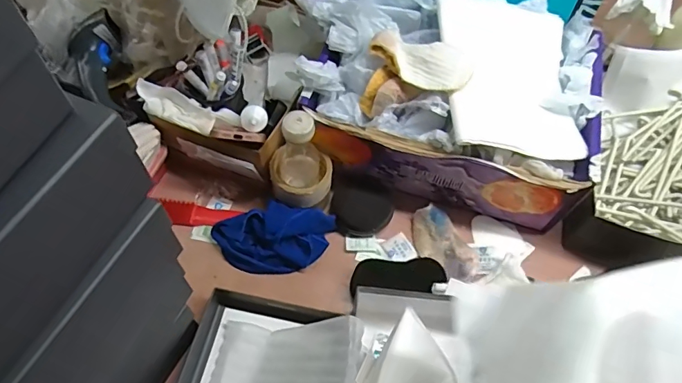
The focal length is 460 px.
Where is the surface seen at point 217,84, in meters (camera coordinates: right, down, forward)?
(-0.181, -0.157, 0.683)

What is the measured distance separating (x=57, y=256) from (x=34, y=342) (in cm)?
7.4

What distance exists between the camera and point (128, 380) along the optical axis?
0.48 meters

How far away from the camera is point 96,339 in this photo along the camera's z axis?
394 millimetres

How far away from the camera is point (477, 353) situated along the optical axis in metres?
0.41

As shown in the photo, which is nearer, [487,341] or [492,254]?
[487,341]

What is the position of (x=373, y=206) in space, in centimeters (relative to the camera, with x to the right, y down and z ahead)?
(4.9, 2.3, 71.5)

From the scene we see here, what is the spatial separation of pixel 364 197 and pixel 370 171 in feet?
0.14

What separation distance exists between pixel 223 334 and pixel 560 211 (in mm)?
493

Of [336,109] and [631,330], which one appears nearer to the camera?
[631,330]

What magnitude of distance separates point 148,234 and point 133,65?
1.313 ft

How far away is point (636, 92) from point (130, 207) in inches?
30.66

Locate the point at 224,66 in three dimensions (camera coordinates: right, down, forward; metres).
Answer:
(-0.183, -0.196, 0.728)

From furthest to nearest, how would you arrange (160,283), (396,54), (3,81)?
1. (396,54)
2. (160,283)
3. (3,81)

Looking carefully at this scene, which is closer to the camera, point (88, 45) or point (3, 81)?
point (3, 81)

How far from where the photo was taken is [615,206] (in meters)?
0.69

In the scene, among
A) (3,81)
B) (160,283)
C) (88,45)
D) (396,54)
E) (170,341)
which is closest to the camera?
(3,81)

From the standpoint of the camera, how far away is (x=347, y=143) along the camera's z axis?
0.65 meters

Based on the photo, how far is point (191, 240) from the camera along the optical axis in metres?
0.68

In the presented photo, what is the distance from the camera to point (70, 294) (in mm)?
357

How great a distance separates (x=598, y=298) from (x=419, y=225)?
1.126 ft

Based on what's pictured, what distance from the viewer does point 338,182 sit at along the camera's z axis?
0.73 m

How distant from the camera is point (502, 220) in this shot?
2.312 ft
